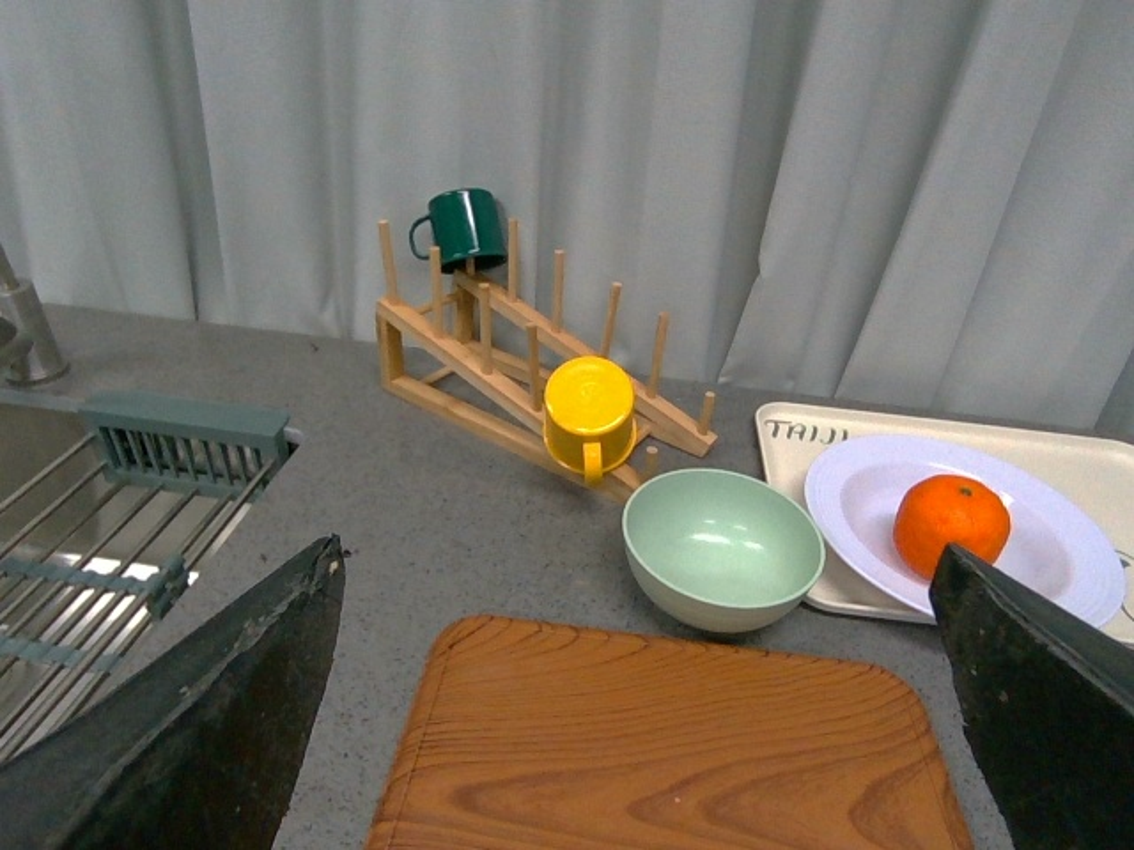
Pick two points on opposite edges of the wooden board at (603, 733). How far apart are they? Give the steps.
Real span ≈ 30.6 cm
Edge pixels: (404, 733), (931, 733)
Span in the image = 931 - 404 = 527 px
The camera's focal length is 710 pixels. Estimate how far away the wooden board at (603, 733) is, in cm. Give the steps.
Distance = focal length · real span / span in the image = 710 · 30.6 / 527 = 41.2 cm
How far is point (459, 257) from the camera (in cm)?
69.9
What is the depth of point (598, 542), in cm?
54.9
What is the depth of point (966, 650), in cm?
9.1
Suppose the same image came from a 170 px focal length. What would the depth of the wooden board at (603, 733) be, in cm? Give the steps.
Distance = focal length · real span / span in the image = 170 · 30.6 / 527 = 9.9 cm
